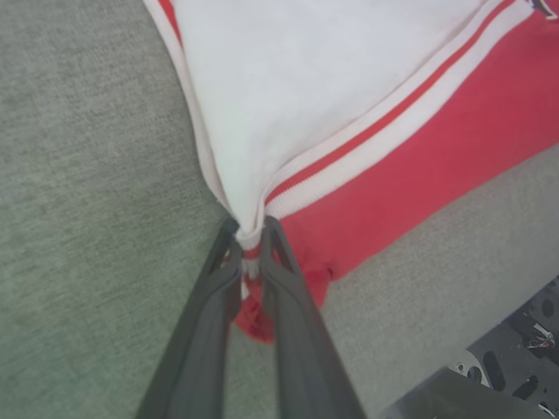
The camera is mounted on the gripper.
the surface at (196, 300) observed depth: 2.8in
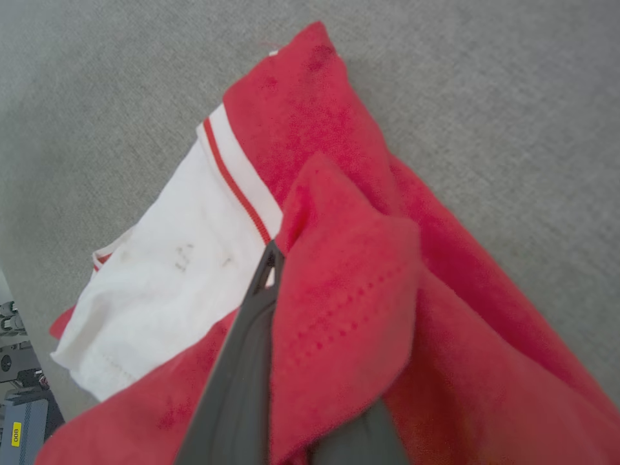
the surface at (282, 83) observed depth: 4.4in
